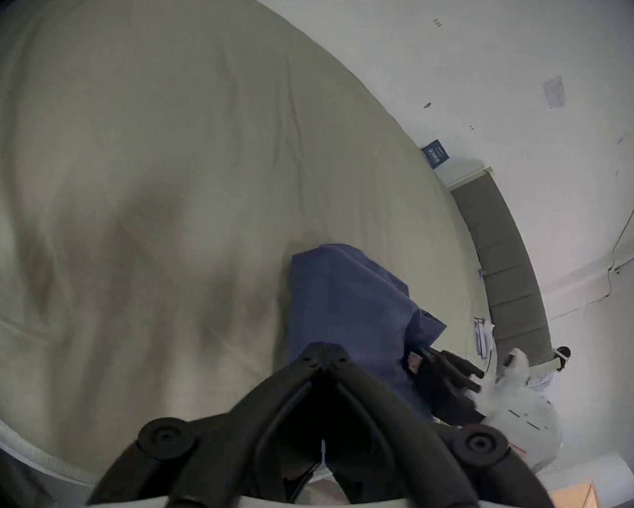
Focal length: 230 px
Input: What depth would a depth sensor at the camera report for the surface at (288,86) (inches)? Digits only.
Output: 12.1
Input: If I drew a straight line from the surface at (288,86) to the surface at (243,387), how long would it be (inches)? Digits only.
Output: 15.8
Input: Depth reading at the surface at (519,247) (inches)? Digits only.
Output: 32.7
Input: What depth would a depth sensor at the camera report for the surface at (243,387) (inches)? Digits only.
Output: 5.4
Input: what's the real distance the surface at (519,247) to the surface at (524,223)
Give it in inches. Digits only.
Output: 42.4
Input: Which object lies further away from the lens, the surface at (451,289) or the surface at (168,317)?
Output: surface at (451,289)
